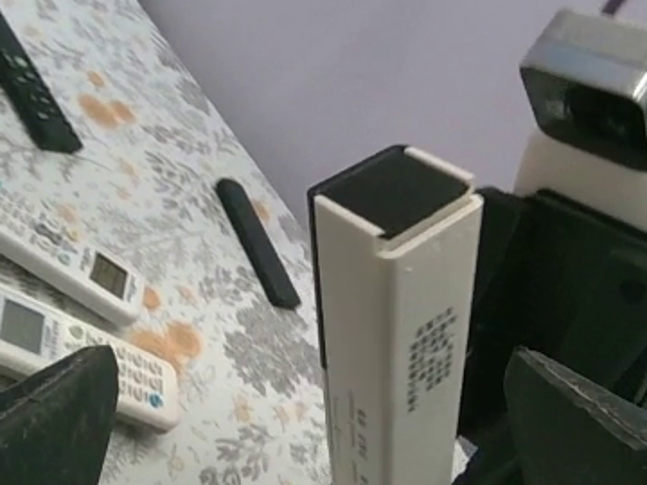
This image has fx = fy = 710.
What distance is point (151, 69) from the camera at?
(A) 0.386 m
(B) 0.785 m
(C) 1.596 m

(B) 0.785 m

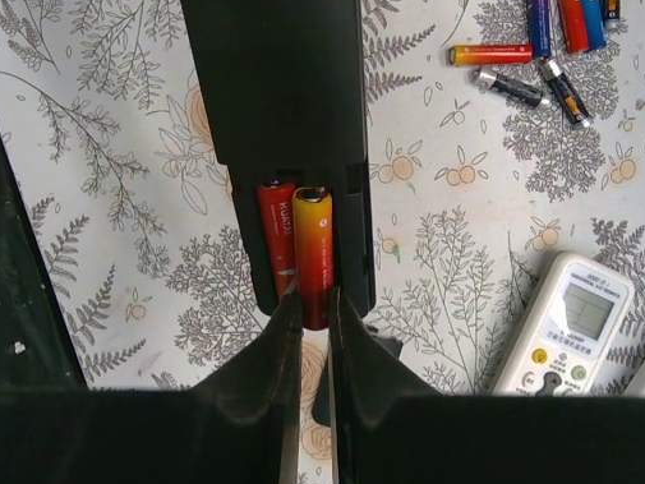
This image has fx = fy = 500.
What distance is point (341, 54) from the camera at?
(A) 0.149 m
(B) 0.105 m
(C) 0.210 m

(B) 0.105 m

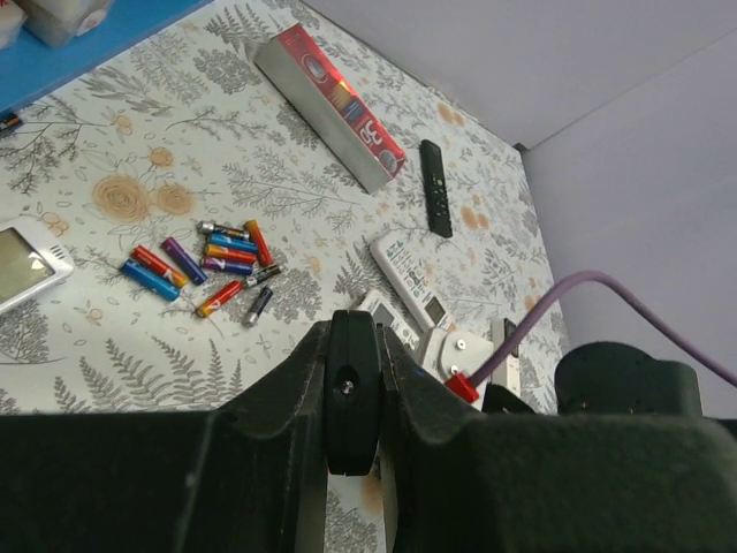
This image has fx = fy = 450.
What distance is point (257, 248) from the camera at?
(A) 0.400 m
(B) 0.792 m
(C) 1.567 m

(A) 0.400 m

